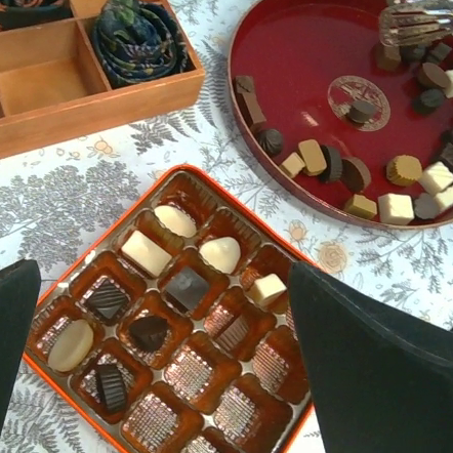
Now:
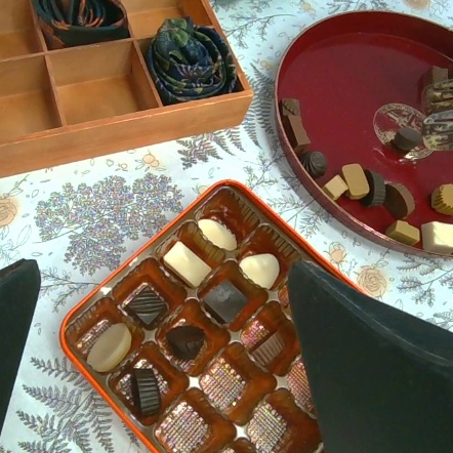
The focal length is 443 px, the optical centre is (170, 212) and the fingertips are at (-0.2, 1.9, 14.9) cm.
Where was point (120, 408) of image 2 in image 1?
[84, 409]
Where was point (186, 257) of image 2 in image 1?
[144, 247]
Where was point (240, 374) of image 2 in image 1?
[206, 361]
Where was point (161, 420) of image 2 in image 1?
[128, 416]
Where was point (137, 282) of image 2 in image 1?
[96, 275]
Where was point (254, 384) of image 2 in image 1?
[221, 370]
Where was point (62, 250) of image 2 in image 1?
[15, 247]
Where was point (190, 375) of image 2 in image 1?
[154, 368]
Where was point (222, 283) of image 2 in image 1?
[183, 270]
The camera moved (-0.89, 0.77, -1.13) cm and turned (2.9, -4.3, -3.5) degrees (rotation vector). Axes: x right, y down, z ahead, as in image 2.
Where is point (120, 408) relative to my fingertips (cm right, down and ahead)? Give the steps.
Same point in image 1: (84, 409)
Lens distortion: small
With the camera's turn undone = (84, 409) rotated by (-2.9, 4.3, 3.5) degrees = (104, 429)
Disparity in y = 429 - 408 = 21 px
Pixels from centre = 429 - 212 = 217 px
Depth = (focal length * move down - pixels from centre * move ahead) / disparity = (443 * 0.77 - 217 * (-1.13)) / 21 = (341.11 - (-245.21)) / 21 = 586.32 / 21 = 27.9 cm
Right of the camera = (x - centre x) * depth / focal length = (120 - 170) * 27.9 / 443 = -3.1 cm
Down from the camera = (y - centre y) * depth / focal length = (408 - 212) * 27.9 / 443 = 12.3 cm
Offset = (right, down, depth) - fingertips = (-3.1, 12.3, 27.9) - (-0.2, 1.9, 14.9) = (-2.9, 10.4, 13.0) cm
Would the fingertips close on that exact spot? no
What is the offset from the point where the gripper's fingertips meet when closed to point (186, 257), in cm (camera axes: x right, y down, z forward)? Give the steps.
Same point in image 1: (144, 247)
Lens distortion: small, but there's too little parallax to triangulate reliably
Depth by eye: about 35.6 cm
Right of the camera = (x - centre x) * depth / focal length = (186 - 170) * 35.6 / 443 = 1.3 cm
Down from the camera = (y - centre y) * depth / focal length = (257 - 212) * 35.6 / 443 = 3.6 cm
Offset = (right, down, depth) - fingertips = (1.3, 3.6, 35.6) - (-0.2, 1.9, 14.9) = (1.5, 1.7, 20.7) cm
Would the fingertips close on that exact spot? no
